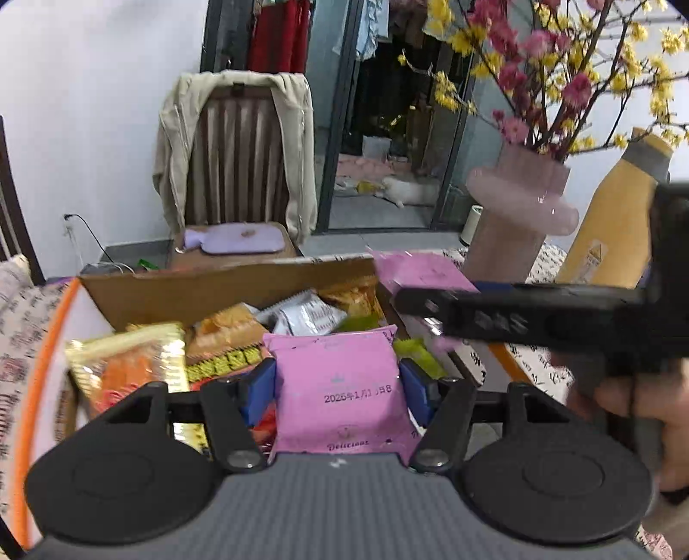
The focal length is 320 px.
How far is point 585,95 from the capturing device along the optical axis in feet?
0.620

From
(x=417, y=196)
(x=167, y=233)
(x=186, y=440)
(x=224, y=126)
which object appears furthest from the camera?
(x=417, y=196)

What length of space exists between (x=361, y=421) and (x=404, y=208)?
8.832ft

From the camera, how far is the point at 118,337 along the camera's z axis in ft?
0.630

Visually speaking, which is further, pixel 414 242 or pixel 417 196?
pixel 417 196

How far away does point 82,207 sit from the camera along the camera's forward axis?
1117mm

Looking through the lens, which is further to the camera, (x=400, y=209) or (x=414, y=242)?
(x=400, y=209)

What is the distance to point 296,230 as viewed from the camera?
3.768ft

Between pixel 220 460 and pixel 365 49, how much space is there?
238.3 centimetres

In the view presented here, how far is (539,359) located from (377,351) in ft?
0.902

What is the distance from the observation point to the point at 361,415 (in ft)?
0.409

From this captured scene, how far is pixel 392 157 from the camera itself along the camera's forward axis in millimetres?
3412

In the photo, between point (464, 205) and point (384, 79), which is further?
point (384, 79)

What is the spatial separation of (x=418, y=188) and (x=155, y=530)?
9.476 feet

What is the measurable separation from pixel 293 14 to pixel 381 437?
1191 mm

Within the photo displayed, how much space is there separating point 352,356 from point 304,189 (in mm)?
1014

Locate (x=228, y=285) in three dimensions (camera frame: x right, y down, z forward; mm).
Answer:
(-95, 0, 265)

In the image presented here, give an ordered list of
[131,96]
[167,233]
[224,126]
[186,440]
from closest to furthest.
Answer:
[186,440] → [224,126] → [131,96] → [167,233]

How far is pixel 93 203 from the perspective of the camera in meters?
1.189

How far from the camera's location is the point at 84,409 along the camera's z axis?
0.513 feet

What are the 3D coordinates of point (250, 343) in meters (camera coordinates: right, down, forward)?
(-0.065, 0.043, 0.227)

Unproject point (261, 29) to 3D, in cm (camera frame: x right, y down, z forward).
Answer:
(-26.7, -87.7, 82.0)

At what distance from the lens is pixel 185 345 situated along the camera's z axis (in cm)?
21.6
